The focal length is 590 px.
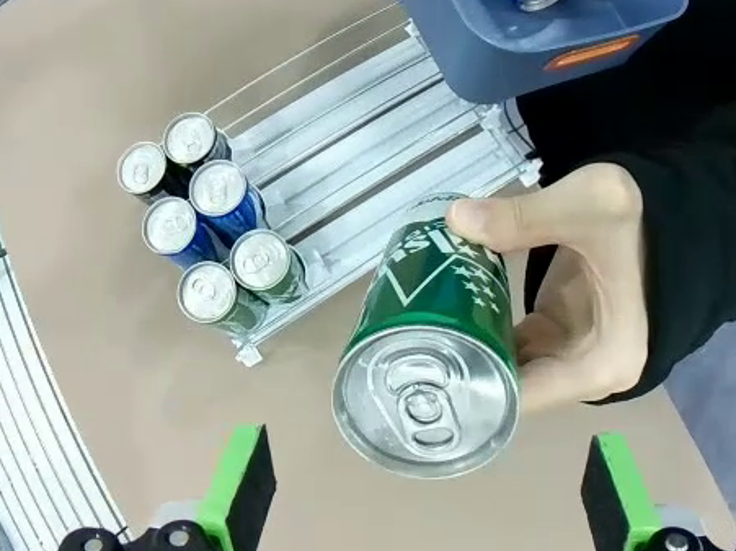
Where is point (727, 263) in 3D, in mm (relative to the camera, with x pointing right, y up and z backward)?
(170, 6, -242)

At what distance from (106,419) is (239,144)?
1.140ft

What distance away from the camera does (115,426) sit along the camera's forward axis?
0.607m

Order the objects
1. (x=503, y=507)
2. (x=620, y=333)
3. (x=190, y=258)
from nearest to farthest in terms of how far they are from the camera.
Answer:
1. (x=620, y=333)
2. (x=190, y=258)
3. (x=503, y=507)

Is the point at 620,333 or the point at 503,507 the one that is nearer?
the point at 620,333

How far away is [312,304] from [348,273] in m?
0.050

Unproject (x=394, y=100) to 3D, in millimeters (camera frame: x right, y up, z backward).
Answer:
(28, 201, -651)

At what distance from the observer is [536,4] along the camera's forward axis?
425 mm

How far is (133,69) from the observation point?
683 mm

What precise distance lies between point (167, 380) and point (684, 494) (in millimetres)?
593

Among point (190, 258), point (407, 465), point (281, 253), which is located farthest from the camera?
point (190, 258)

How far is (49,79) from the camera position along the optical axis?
27.16 inches

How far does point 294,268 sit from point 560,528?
38.9cm

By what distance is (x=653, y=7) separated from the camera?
1.312 feet

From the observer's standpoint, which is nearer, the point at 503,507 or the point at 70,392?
the point at 503,507

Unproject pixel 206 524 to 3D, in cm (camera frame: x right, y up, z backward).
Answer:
(-3.2, -4.8, -10.5)

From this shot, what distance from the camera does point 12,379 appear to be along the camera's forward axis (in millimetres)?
756

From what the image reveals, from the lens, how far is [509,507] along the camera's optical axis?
1.872 feet

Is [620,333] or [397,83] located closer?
[620,333]

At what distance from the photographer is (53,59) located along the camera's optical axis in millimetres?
695

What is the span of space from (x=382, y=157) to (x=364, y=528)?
401 mm

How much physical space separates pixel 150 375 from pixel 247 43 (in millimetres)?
412

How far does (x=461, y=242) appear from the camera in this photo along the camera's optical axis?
195 mm
